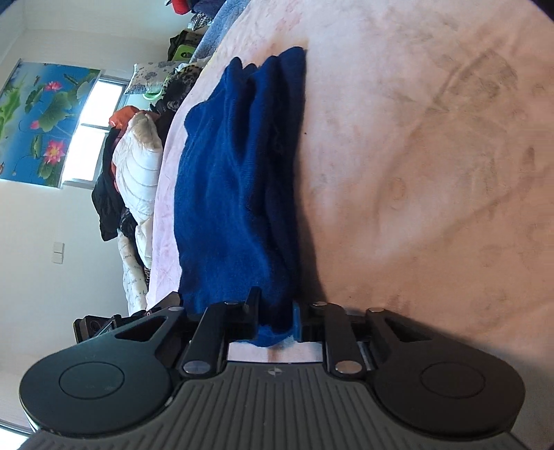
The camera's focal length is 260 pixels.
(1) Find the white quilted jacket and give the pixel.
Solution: (138, 166)
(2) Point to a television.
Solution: I can't spot any television.
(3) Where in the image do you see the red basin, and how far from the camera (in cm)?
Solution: I can't find the red basin in this picture.
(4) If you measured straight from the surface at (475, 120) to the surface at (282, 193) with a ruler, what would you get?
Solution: 11.9 centimeters
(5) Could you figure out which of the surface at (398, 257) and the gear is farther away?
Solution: I don't see a gear.
